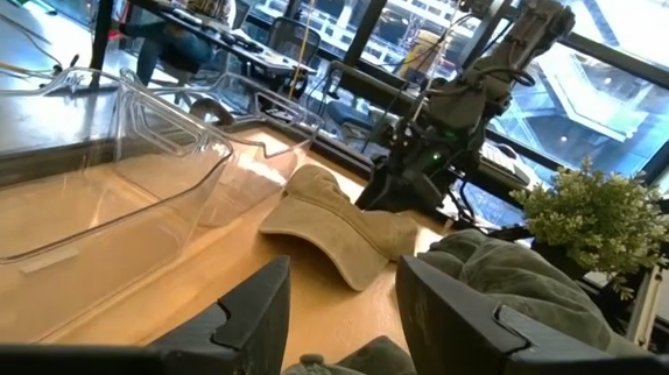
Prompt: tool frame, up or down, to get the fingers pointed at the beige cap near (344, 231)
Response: down

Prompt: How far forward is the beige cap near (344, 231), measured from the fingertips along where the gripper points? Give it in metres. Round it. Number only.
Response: 0.29

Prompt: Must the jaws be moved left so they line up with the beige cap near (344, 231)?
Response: no

